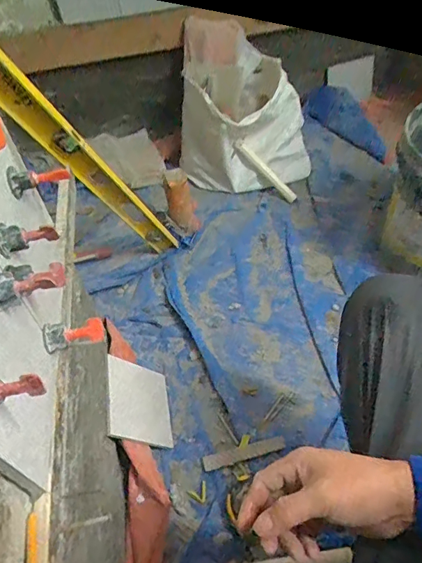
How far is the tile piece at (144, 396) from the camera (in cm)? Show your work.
Opposite edges: (108, 355), (172, 447)
True size ≈ 20.7 cm
Size in pixels = √((172 − 108)² + (447 − 355)²) = 112 px
Focal length ≈ 440 px
Distance from the camera = focal length × true size ÷ size in pixels = 440 × 20.7 ÷ 112 = 81.3 cm
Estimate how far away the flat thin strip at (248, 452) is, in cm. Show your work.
Opposite edges: (202, 465), (285, 442)
True size ≈ 15.4 cm
Size in pixels = √((285 − 202)² + (465 − 442)²) = 86 px
Distance from the camera = focal length × true size ÷ size in pixels = 440 × 15.4 ÷ 86 = 78.8 cm
